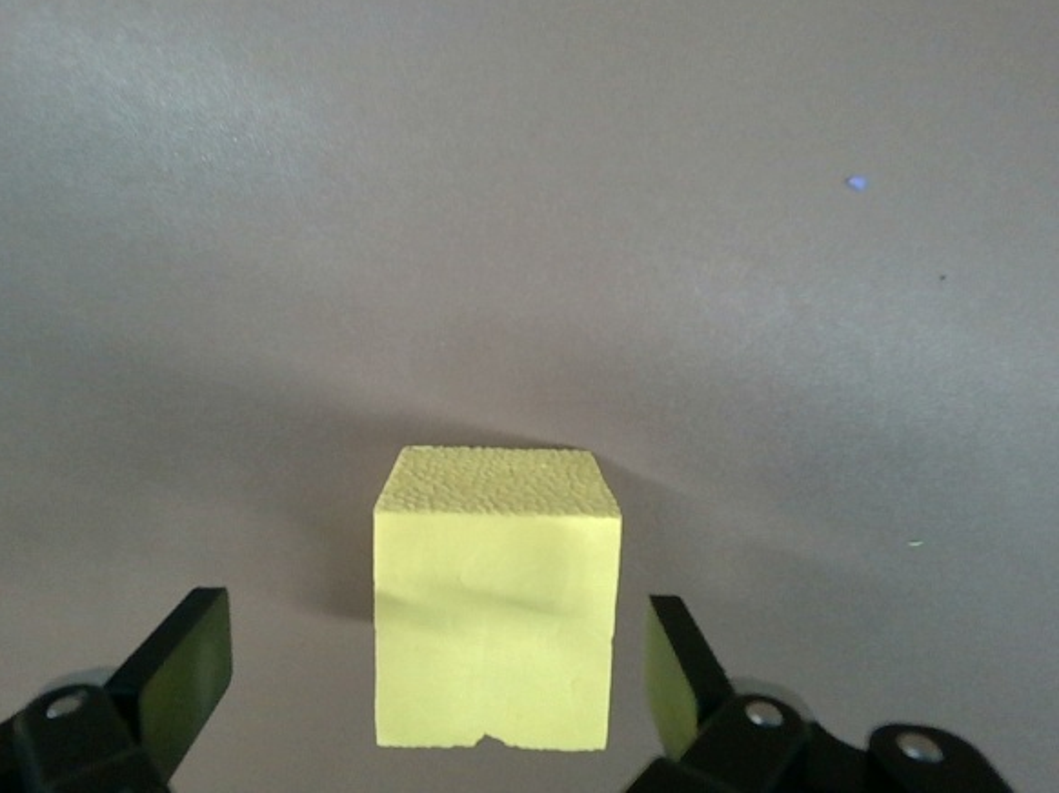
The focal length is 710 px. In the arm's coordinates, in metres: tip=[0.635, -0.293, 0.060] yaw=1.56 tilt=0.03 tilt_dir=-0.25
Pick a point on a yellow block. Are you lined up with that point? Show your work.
Yellow block: pixel (495, 597)
Where the gripper would land: (440, 617)
Error right in the image ≈ 0.014 m
Error up in the image ≈ 0.005 m
Image right, in the arm's axes = (cos(yaw), sin(yaw)) = (cos(1.56), sin(1.56)) = (0.011, 1.000)
Image up, in the arm's axes = (-sin(yaw), cos(yaw)) = (-1.000, 0.011)
Move = error right × image right + error up × image up = 0.014 × (0.011, 1.000) + 0.005 × (-1.000, 0.011) = (-0.005, 0.014) m
Goal = tip + move = (0.635, -0.293) + (-0.005, 0.014) = (0.630, -0.279) m
Distance to move = √((-0.005)² + 0.014²) = 0.015 m
Lined up (within 0.02 m)? 0.015 < 0.02, so yes
